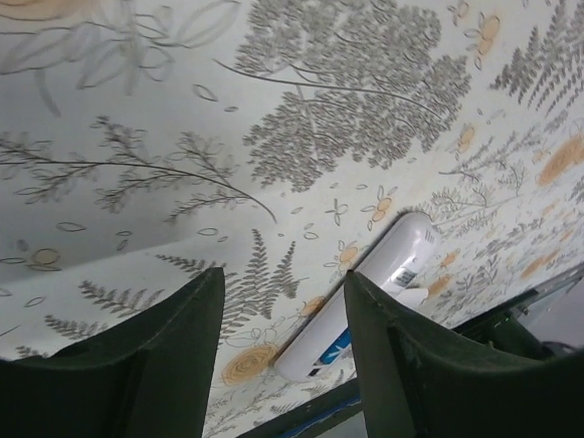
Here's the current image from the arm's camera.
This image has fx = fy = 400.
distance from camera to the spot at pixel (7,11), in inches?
3.5 in
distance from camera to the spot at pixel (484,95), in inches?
8.2 in
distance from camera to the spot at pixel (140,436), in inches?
2.6 in
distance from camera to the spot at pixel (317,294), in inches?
9.6 in
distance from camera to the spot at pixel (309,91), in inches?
5.8 in
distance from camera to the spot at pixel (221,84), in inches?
5.0 in
